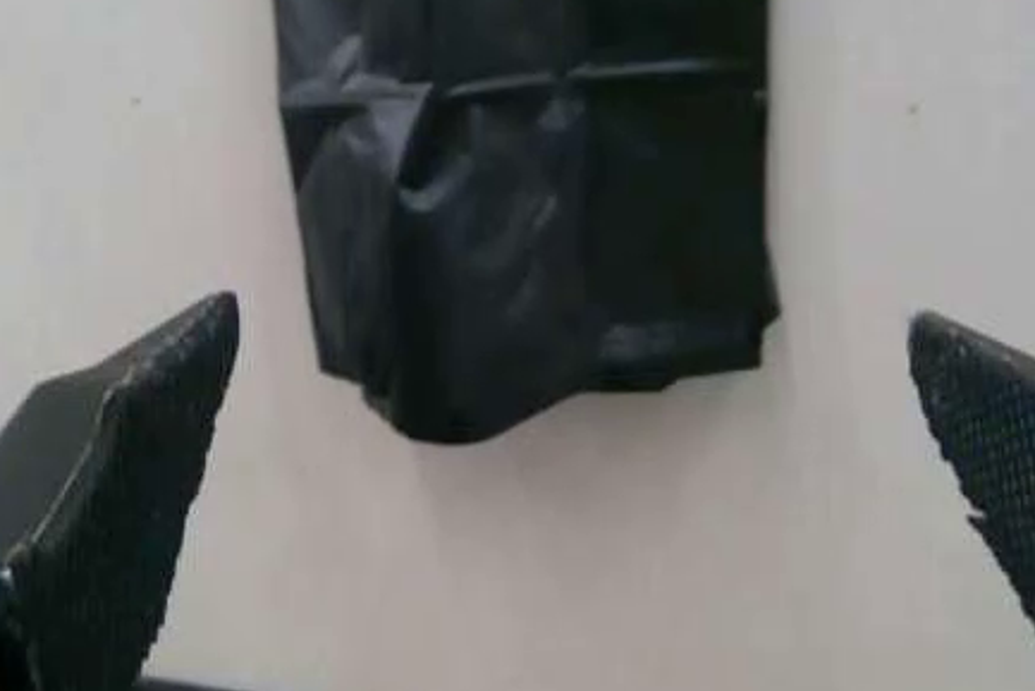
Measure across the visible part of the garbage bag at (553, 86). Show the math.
Physical size ~ 27.0 cm
Opposite edges: (280, 86), (766, 86)
Apparent size = 766 - 280 = 486 px
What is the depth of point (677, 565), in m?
0.557
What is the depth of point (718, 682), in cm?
58.1
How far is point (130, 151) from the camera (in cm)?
58.1
